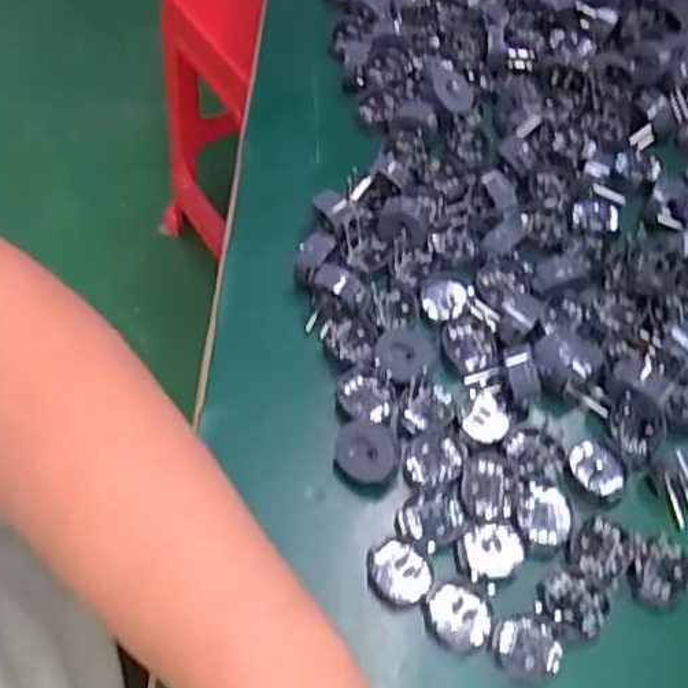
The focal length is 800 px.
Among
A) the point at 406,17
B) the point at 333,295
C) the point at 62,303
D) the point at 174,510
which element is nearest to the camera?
the point at 174,510

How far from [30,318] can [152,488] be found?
0.10 meters

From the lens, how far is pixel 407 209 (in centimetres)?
42.0

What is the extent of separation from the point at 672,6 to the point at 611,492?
0.33 m

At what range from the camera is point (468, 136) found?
18.29 inches

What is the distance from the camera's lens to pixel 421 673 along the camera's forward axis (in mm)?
329

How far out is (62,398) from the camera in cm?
32.8

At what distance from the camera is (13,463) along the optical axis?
12.57 inches

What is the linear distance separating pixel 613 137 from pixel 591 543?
24.8 centimetres

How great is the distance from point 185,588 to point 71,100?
1351 mm

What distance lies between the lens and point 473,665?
0.33m

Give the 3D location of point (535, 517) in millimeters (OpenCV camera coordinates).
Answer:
(84, 76, 353)

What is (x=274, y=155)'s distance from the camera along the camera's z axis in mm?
495

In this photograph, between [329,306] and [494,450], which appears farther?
[329,306]

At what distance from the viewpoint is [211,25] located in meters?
0.92

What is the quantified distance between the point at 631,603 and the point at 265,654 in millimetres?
159

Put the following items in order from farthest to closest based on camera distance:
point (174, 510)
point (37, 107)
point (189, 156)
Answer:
point (37, 107)
point (189, 156)
point (174, 510)

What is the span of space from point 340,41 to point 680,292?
268 mm

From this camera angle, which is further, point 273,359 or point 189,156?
point 189,156

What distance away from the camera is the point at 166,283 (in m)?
1.46

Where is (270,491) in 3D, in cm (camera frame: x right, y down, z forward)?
(-3.4, 6.7, 36.6)

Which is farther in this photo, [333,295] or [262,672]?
[333,295]

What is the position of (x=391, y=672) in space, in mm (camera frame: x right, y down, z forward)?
(19, 134, 330)
